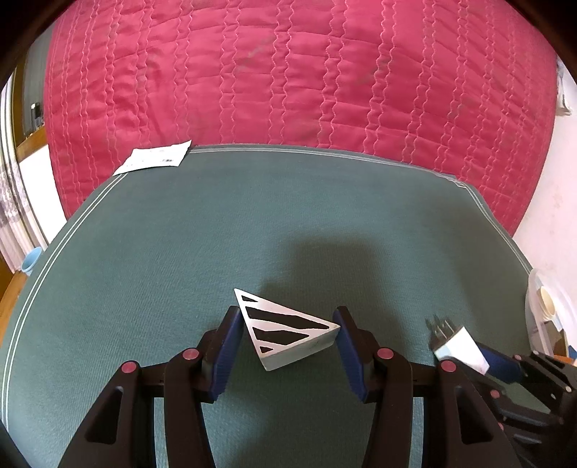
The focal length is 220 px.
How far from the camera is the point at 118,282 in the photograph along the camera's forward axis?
0.154 meters

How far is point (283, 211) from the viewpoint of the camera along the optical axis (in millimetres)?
240

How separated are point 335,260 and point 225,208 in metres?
0.134

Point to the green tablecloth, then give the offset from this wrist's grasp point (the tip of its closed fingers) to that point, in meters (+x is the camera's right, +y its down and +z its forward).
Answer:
(252, 215), offset (-0.040, -0.074, 0.100)

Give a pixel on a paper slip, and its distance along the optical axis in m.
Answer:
(155, 161), 0.325 m

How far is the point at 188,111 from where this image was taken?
1.150 feet

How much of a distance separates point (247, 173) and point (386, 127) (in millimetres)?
316

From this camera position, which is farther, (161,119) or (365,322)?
(161,119)

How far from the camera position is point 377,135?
0.398m

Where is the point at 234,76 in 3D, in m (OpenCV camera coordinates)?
(-0.105, -0.335, 0.316)

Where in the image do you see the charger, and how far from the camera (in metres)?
(459, 345), 0.115 metres

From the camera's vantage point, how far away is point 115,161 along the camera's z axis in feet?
1.278

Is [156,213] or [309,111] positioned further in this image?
[309,111]

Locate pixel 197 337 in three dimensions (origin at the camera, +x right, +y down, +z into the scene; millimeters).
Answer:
(-63, 57, 133)

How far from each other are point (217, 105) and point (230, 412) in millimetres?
471

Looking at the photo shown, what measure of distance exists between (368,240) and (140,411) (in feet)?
0.735

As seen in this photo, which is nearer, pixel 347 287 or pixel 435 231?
pixel 347 287

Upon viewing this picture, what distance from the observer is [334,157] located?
15.05 inches

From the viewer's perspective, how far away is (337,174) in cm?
32.6

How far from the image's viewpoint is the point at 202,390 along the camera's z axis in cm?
6.2
